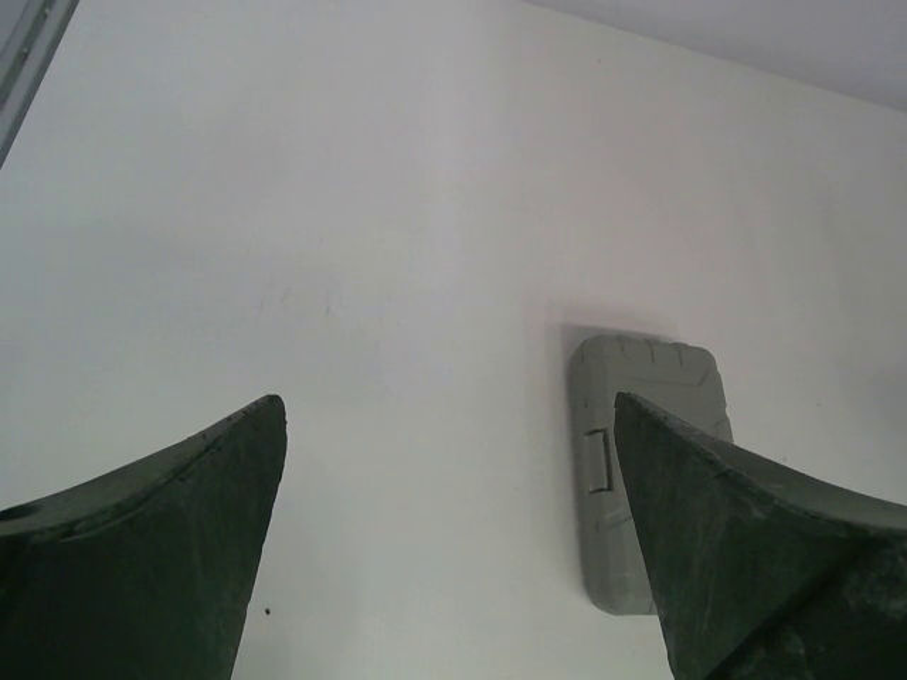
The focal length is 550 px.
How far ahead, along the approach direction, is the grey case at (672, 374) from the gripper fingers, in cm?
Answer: 17.2
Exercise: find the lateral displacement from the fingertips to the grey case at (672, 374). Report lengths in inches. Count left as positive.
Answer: -6.7
